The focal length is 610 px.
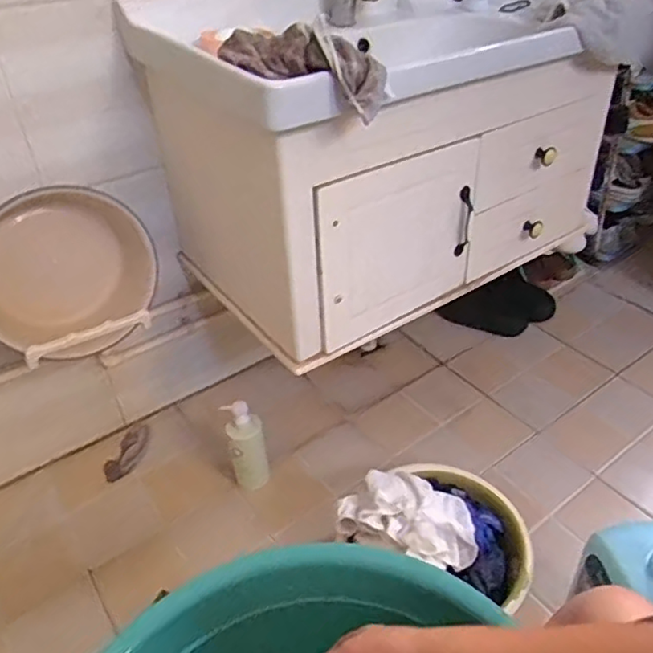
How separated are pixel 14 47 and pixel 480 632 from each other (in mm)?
1015

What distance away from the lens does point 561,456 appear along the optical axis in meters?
1.320

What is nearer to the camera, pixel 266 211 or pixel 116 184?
pixel 266 211

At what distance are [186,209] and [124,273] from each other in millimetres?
167

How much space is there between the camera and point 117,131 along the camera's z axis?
1.089 meters

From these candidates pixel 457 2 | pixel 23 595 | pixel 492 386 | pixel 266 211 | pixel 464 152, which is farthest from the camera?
pixel 492 386

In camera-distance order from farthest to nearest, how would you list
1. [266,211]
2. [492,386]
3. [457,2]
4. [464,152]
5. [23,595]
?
1. [492,386]
2. [457,2]
3. [23,595]
4. [464,152]
5. [266,211]

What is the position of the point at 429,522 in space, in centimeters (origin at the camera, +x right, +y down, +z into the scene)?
(16.1, 30.5, 95.3)

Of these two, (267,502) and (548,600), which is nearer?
(548,600)

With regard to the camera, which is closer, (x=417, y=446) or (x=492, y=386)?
(x=417, y=446)

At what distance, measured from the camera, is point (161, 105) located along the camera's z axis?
3.377 feet

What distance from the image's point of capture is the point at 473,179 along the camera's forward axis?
1.058 meters

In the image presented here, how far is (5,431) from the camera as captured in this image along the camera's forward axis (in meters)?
1.282

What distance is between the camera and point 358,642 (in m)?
0.477

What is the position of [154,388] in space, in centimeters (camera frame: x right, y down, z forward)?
(-40.7, 14.6, 147.6)

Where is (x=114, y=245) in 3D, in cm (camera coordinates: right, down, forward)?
(-38.9, -15.0, 113.6)

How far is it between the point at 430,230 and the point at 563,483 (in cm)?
63.0

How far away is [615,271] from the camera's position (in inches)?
70.65

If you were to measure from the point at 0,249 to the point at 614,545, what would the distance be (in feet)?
3.377

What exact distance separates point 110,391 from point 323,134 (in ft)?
2.831

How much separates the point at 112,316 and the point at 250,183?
0.438 m

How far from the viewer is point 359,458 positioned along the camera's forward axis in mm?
1331

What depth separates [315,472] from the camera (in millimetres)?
1309
